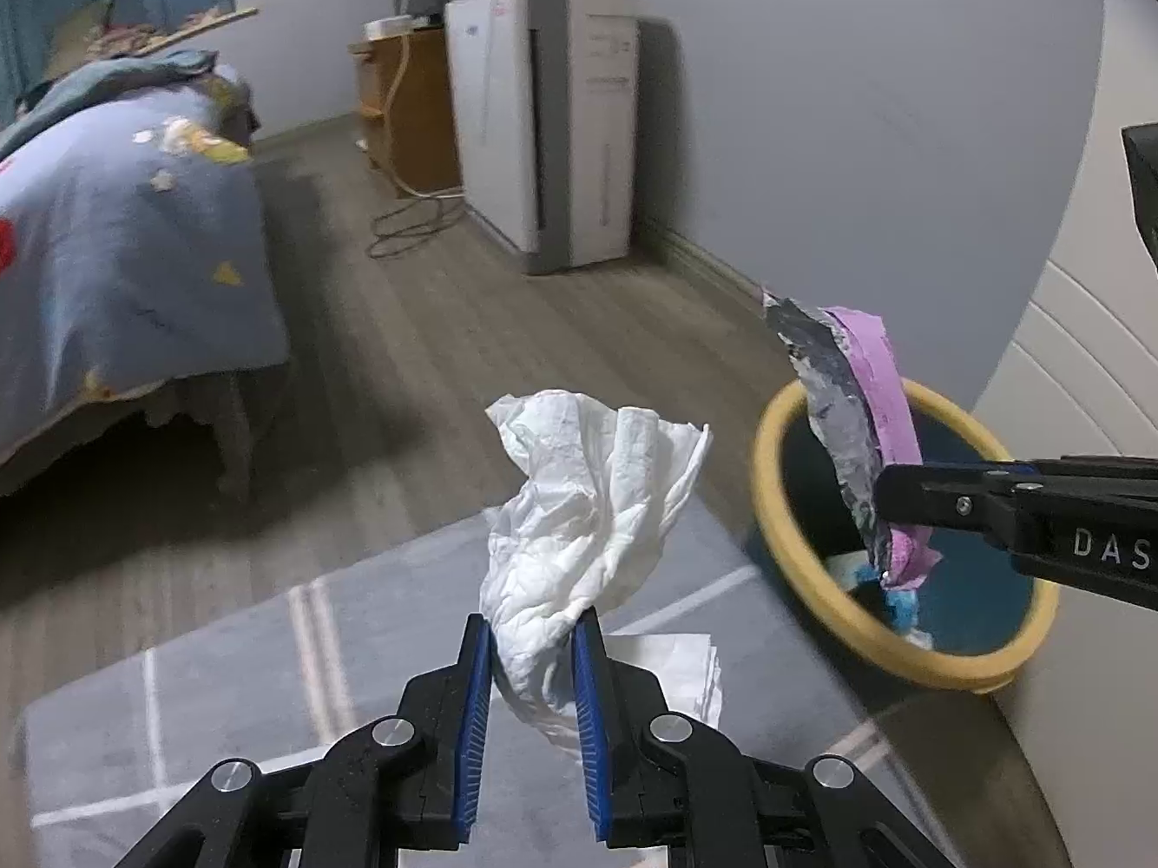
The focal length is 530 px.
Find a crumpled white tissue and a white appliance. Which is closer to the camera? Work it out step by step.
Crumpled white tissue: at (589, 496), depth ≈ 12.4 cm
White appliance: at (544, 140), depth ≈ 76.8 cm
Depths: 12.4 < 76.8
Closer: crumpled white tissue
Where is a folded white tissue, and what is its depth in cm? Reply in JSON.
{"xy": [671, 662], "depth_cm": 12.8}
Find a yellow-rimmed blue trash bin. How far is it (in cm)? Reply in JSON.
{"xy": [801, 586], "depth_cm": 26.0}
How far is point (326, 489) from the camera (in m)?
0.653
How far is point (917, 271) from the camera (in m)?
0.503
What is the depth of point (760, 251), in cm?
75.7
